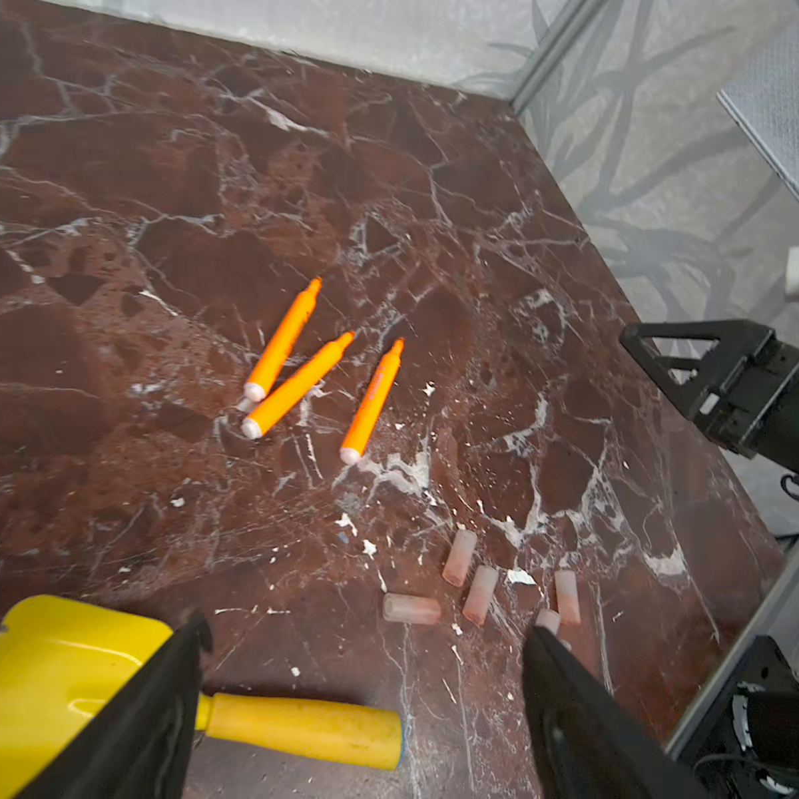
[request] Which half of the frame is the worse place to drop a tool that must not touch the yellow toy shovel, right or left?
[reply] left
[request] If you stood behind the camera looking the way it points, which hand would be on the side of the yellow toy shovel: right or left?
[reply] left
